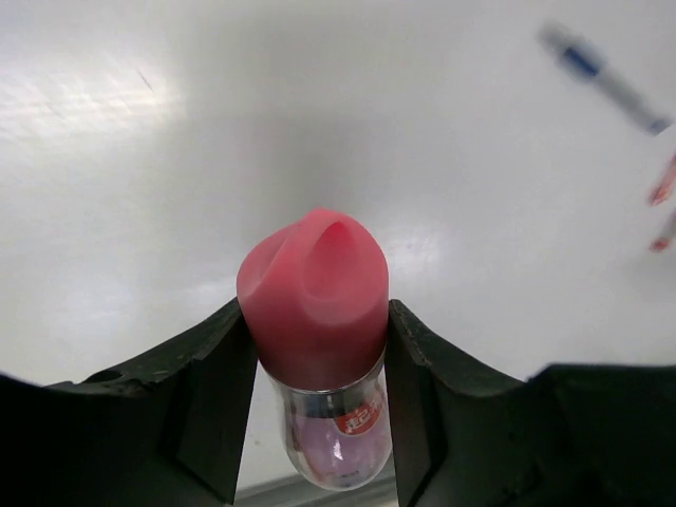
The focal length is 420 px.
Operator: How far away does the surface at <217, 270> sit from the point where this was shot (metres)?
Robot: approx. 0.259 metres
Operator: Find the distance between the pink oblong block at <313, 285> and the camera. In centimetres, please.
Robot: approx. 11.5 centimetres
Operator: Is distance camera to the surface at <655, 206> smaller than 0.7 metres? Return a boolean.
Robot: true
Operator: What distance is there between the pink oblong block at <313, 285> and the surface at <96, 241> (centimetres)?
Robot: approx. 17.6 centimetres
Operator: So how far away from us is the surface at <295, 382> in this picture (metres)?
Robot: approx. 0.127 metres
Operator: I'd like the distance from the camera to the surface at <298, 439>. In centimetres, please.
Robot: approx. 16.2 centimetres
